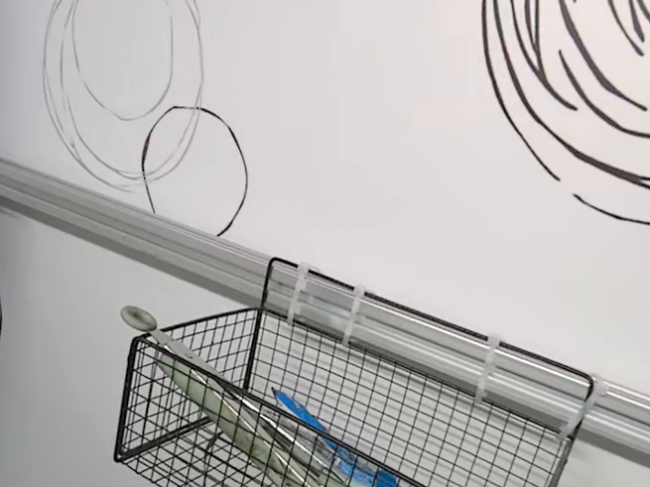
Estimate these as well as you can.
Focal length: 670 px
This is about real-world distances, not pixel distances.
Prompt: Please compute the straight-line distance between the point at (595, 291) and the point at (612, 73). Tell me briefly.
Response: Just about 131 mm.

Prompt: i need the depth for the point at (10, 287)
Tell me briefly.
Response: Depth: 777 mm.

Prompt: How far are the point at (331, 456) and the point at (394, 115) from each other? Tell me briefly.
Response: Straight line: 251 mm.

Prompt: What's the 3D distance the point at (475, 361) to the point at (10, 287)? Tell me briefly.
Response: Roughly 564 mm in a straight line.

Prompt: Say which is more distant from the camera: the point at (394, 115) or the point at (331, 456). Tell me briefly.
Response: The point at (394, 115).

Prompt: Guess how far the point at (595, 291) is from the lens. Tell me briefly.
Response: About 460 mm.

